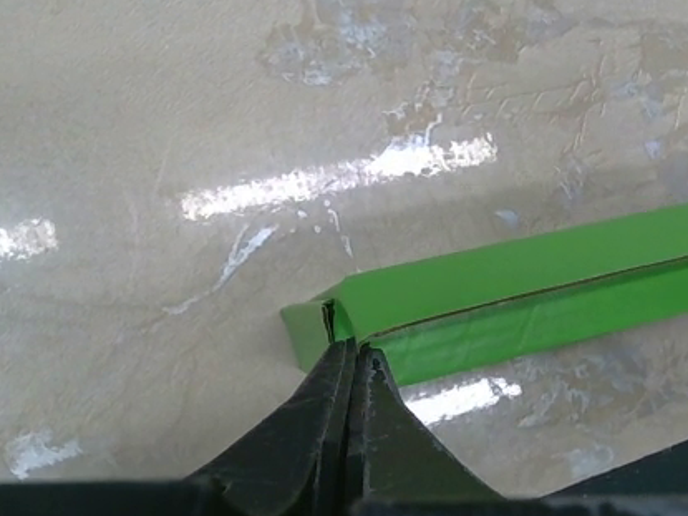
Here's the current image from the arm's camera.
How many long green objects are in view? One
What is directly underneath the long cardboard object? A worn, shiny grey surface
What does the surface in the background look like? It is greyish and glossy, with scuffs, pale patches and bright reflections.
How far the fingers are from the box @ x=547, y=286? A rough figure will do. 2 in
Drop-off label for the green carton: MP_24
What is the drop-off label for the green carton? The drop-off label for the green carton is MP_24.
